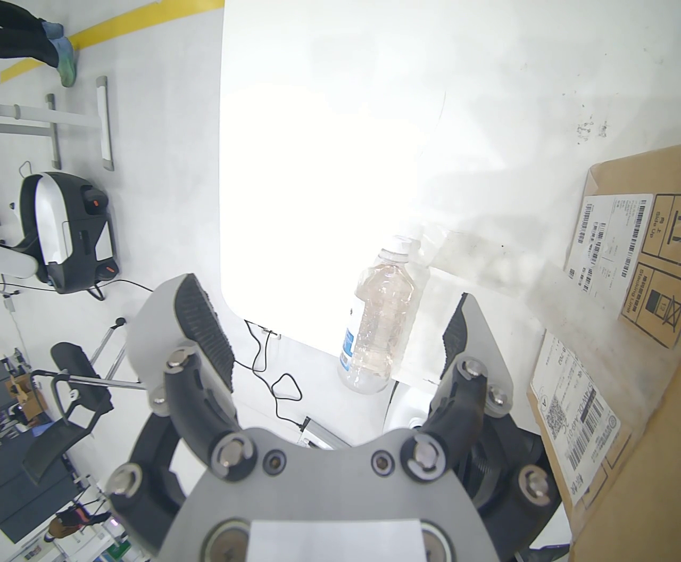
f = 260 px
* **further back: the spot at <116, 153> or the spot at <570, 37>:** The spot at <116, 153>.
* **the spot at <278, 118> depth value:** 30.2 centimeters.
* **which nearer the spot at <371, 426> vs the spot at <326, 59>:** The spot at <326, 59>.
